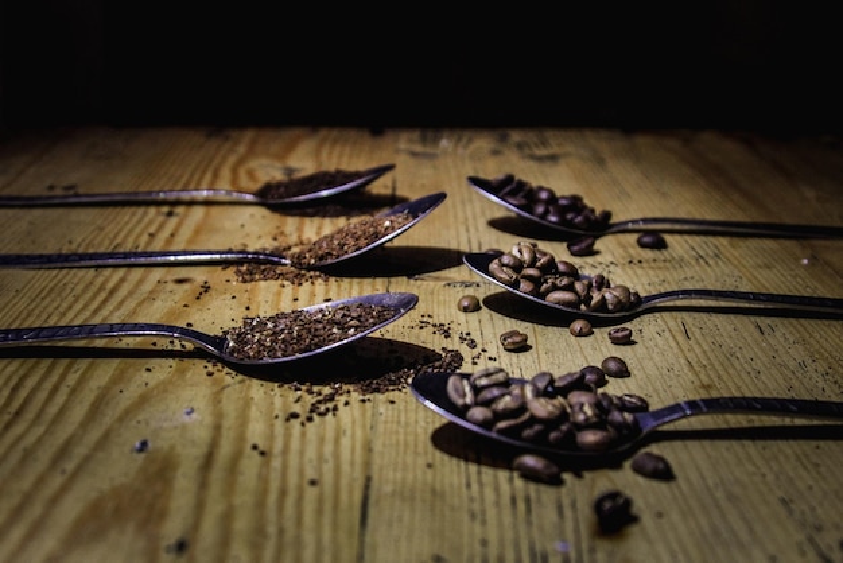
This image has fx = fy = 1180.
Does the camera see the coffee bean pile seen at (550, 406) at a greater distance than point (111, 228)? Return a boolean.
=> false
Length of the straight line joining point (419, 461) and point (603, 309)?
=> approx. 3.1 inches
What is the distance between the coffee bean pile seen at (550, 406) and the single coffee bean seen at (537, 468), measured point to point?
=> approx. 0.6 inches
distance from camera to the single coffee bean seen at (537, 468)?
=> approx. 9.1 inches
